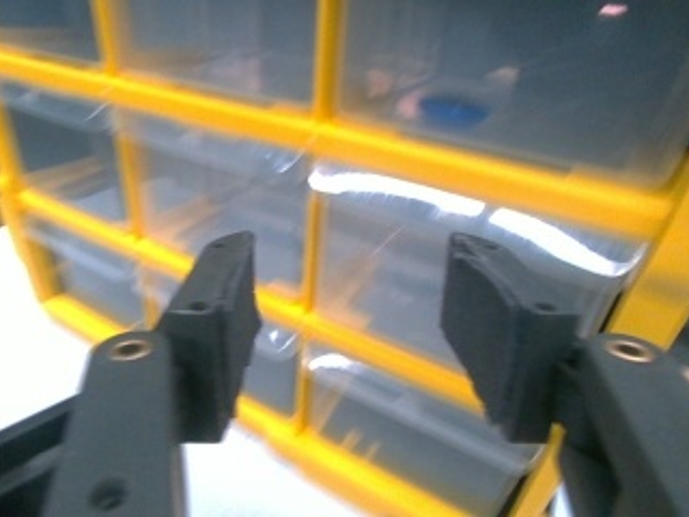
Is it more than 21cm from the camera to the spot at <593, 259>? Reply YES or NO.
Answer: NO
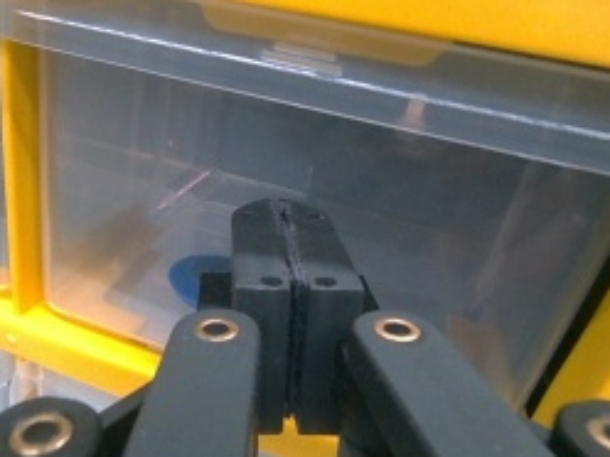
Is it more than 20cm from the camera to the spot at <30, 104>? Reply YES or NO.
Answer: NO
